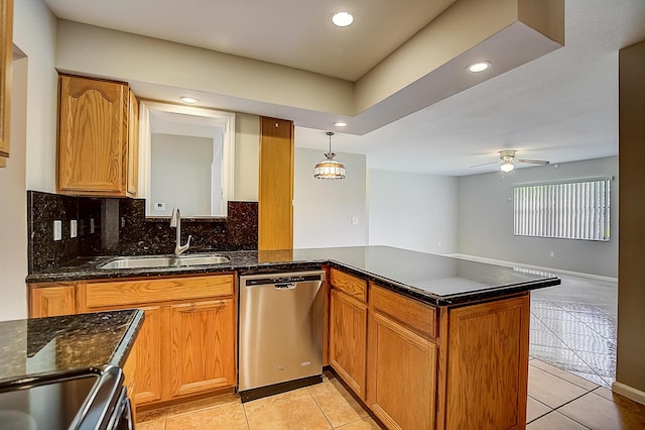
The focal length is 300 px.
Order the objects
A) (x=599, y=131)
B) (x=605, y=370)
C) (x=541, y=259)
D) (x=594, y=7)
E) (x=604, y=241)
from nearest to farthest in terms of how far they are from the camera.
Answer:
(x=594, y=7)
(x=605, y=370)
(x=599, y=131)
(x=604, y=241)
(x=541, y=259)

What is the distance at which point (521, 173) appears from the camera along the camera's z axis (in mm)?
7461

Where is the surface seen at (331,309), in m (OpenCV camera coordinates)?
(0.07, 0.72, 2.33)

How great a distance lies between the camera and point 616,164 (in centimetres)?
583

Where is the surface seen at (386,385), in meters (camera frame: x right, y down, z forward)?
(0.36, 0.96, 1.73)

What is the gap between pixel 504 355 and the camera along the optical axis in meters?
1.56

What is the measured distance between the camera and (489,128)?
417cm

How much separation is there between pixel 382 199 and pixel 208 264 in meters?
6.61

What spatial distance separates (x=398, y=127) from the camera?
4.15 m

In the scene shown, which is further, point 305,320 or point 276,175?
point 276,175

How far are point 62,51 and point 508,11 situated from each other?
2596mm

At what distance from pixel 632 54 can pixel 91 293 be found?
3.92 m

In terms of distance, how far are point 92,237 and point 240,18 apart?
194 centimetres

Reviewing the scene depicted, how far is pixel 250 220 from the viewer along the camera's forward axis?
2.81 metres

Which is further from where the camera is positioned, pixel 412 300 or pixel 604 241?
pixel 604 241

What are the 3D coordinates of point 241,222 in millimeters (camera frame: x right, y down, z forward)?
(-740, 69, 2779)

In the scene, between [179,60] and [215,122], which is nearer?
[179,60]

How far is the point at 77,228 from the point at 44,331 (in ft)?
5.17

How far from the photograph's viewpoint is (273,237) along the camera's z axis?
2910 millimetres

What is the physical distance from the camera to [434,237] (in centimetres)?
897

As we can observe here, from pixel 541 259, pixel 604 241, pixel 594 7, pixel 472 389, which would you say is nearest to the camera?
pixel 472 389

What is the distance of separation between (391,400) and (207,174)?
224cm

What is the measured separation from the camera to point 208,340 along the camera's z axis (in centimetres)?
201
